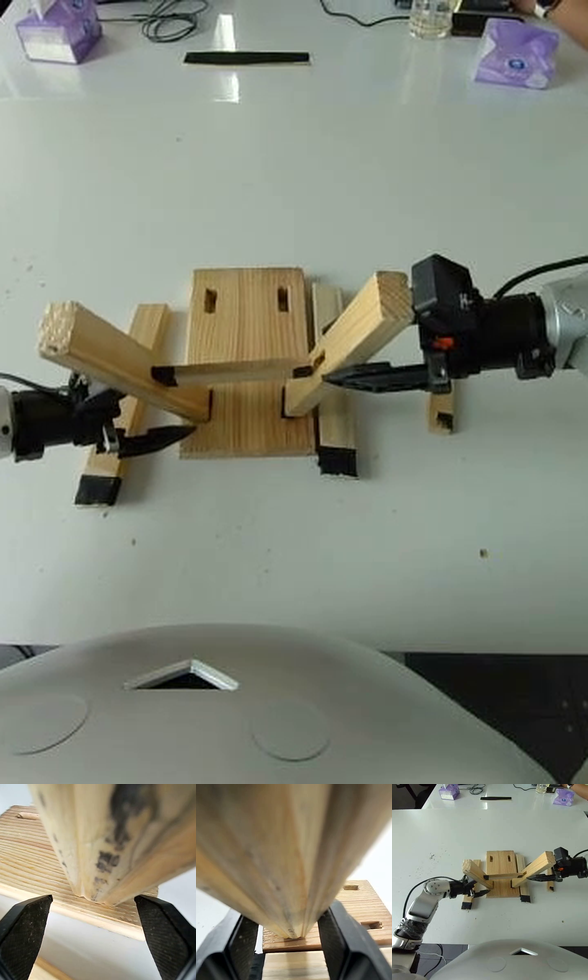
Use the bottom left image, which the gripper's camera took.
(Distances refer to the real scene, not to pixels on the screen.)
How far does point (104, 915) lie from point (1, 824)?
7.50 inches

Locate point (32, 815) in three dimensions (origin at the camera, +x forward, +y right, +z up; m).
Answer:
(0.175, -0.094, 0.094)

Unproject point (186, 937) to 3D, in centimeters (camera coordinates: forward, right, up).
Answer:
(5.4, 3.8, -2.4)

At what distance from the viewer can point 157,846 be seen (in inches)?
2.02

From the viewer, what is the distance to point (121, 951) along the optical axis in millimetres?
116

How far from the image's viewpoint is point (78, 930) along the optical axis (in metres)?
0.126

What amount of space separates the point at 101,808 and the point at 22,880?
4.13 inches

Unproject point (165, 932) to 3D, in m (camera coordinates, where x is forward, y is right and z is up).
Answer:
(0.064, 0.034, -0.025)

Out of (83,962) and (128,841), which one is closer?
(128,841)

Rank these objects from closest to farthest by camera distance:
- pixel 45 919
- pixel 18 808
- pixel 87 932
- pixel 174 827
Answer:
pixel 174 827, pixel 45 919, pixel 87 932, pixel 18 808

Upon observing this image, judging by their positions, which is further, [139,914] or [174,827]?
[139,914]

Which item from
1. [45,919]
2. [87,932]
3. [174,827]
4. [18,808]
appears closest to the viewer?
[174,827]

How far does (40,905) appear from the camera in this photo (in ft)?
0.253

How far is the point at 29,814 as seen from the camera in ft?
0.578

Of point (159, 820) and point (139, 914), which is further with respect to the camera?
point (139, 914)

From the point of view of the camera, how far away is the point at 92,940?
0.121m

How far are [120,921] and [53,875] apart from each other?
0.077 metres

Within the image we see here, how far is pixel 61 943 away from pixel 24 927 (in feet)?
0.231

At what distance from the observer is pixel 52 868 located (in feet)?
0.414

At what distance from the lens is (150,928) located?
76 mm

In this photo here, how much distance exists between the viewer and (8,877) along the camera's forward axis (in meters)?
0.118
